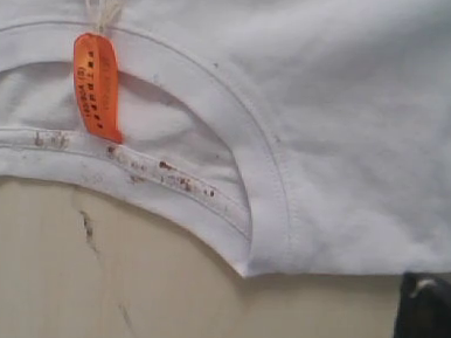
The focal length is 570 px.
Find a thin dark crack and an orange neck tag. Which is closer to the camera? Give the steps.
Thin dark crack: pixel (124, 311), depth ≈ 28.5 cm
Orange neck tag: pixel (95, 60), depth ≈ 24.9 cm
Comparison: 24.9 < 28.5
Answer: orange neck tag
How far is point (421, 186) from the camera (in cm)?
23.7
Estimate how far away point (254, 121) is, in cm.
24.8
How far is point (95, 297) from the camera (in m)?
0.29
